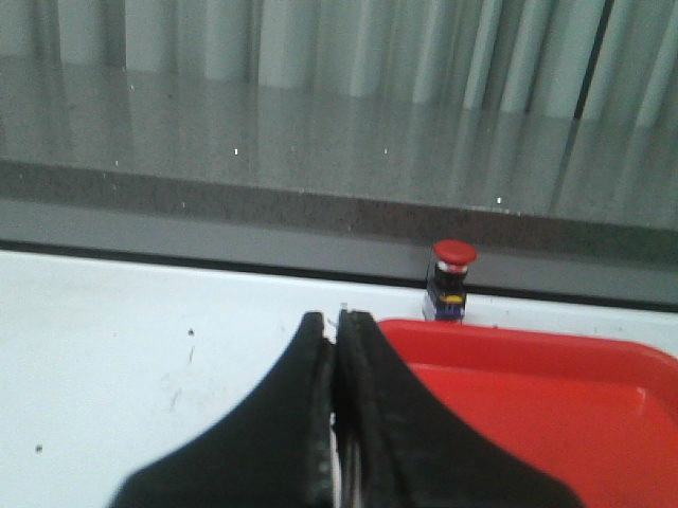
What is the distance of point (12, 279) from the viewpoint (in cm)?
49.7

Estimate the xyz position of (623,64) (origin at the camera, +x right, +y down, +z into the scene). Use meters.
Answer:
(0.601, -0.354, 1.112)

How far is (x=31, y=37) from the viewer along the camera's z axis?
1.10 m

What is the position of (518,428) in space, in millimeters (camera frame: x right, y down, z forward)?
(128, 141, 374)

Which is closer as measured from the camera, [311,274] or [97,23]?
[311,274]

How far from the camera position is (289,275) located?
562 millimetres

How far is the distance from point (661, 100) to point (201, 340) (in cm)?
112.9

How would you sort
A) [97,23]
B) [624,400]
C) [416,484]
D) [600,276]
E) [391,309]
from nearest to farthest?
[416,484] < [624,400] < [391,309] < [600,276] < [97,23]

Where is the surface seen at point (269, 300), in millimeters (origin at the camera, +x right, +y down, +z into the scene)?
(-69, 68, 507)

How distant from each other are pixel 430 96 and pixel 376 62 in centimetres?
13.9

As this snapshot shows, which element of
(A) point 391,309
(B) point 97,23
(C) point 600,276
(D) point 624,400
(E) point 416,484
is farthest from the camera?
(B) point 97,23

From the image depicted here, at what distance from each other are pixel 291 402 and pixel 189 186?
46.7 cm

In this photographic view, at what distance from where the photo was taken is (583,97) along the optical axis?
1150 millimetres

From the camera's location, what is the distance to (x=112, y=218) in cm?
53.7

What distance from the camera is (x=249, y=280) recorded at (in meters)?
0.54

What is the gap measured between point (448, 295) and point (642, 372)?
0.16 meters

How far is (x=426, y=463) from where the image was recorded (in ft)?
0.21

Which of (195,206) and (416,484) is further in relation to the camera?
(195,206)

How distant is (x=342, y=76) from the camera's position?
1.13m

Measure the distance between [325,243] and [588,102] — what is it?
859 millimetres

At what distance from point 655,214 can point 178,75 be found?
0.96m

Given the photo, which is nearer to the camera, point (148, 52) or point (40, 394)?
point (40, 394)

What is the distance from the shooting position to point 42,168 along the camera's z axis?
514mm
